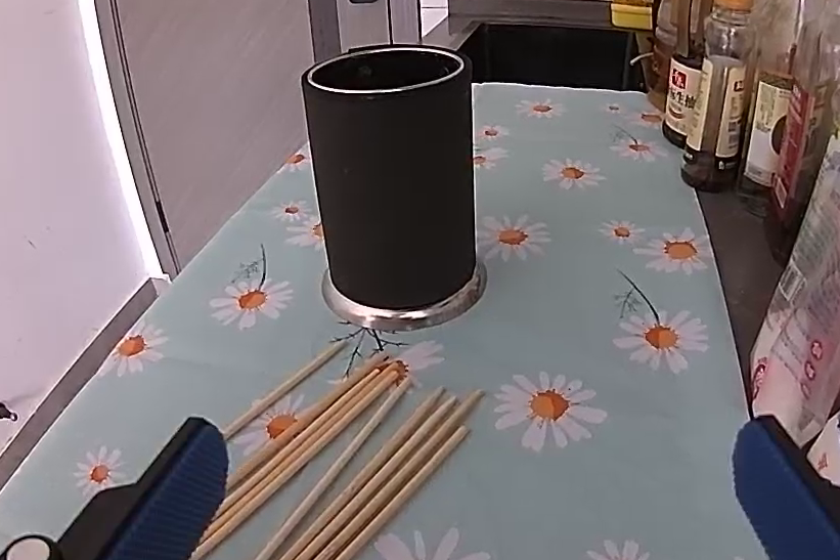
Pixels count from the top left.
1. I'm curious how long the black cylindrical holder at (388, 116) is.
19.4 cm
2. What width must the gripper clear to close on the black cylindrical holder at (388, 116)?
9.9 cm
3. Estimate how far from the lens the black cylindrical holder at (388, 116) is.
34.6 cm
